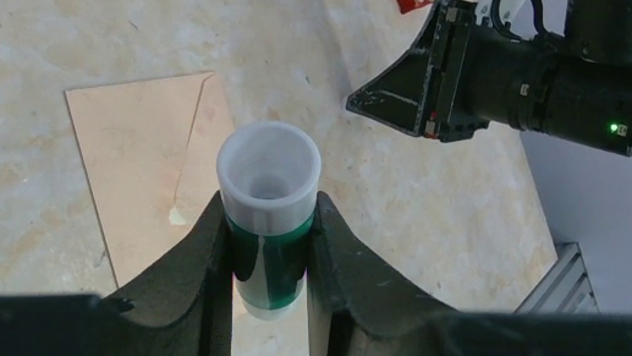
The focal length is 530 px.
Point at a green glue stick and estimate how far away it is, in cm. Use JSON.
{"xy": [270, 160], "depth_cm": 11.3}
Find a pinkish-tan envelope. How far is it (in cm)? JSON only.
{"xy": [152, 124], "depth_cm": 33.0}
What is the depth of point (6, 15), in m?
0.286
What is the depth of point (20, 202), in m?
0.270
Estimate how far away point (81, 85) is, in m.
0.306
